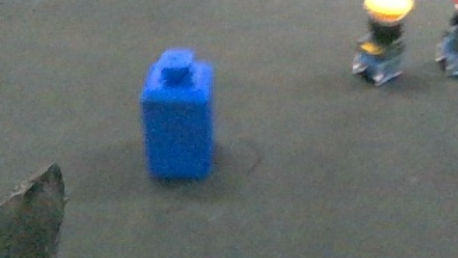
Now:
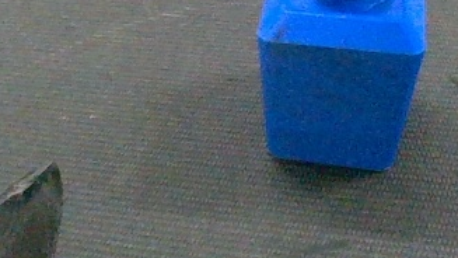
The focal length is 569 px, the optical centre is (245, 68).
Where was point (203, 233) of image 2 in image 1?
[114, 208]
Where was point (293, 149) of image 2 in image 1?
[159, 166]
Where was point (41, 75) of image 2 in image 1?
[21, 148]
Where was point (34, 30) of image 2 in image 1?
[14, 128]
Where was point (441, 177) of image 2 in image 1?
[232, 178]
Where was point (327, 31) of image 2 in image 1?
[167, 97]
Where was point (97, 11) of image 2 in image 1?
[51, 118]
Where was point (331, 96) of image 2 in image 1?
[172, 129]
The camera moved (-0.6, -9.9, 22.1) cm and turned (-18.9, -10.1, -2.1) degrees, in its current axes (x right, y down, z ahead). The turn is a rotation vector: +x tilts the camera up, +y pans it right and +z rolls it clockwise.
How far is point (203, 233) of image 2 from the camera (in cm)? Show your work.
Same point in image 1: (114, 208)
Lens distortion: small
With the camera's turn undone = (114, 208) rotated by (18.9, 10.1, 2.1) degrees = (218, 13)
Shift in y = 13 − 233 = -220 px
Pixels from centre = 13 − 68 = -55 px
Depth = (focal length × move down − pixels from centre × move ahead) ÷ shift = (569 × (-9.9) − (-55) × 22.1) ÷ (-220) = (-5633.1 − (-1215.5)) ÷ (-220) = -4417.6 ÷ (-220) = 20.1 cm
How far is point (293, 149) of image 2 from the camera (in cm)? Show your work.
Same point in image 1: (159, 166)
Lens distortion: small
With the camera's turn undone = (159, 166) rotated by (18.9, 10.1, 2.1) degrees = (261, -25)
Shift in y = -25 − 149 = -174 px
Pixels from centre = -25 − 68 = -93 px
Depth = (focal length × move down − pixels from centre × move ahead) ÷ shift = (569 × (-9.9) − (-93) × 22.1) ÷ (-174) = (-5633.1 − (-2055.3)) ÷ (-174) = -3577.8 ÷ (-174) = 20.6 cm
